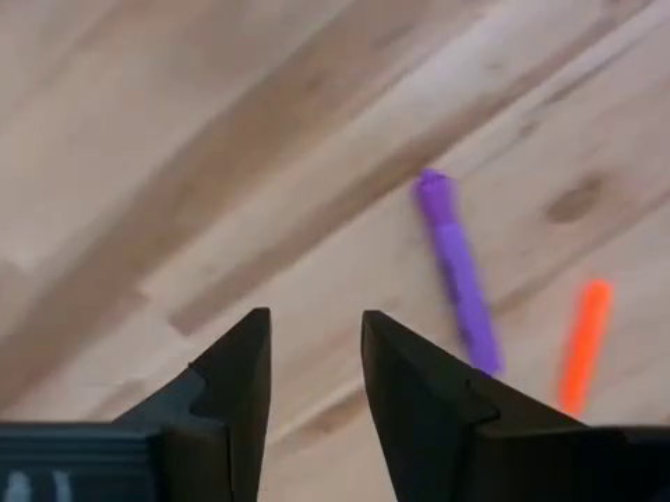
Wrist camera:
> In a swap of the purple marker at x=436, y=194 and the orange marker at x=588, y=333, is the purple marker at x=436, y=194's trip across the image toward the left or right?
A: left B: right
B
> Which way must the camera pan, left or right, for the orange marker at x=588, y=333 to leave the frame without ever passing the middle?
A: left B: right
A
> Cropping away the lower part of the picture bit by bit, which of the orange marker at x=588, y=333 or the purple marker at x=436, y=194 is the last to remain?
A: the orange marker B: the purple marker
B
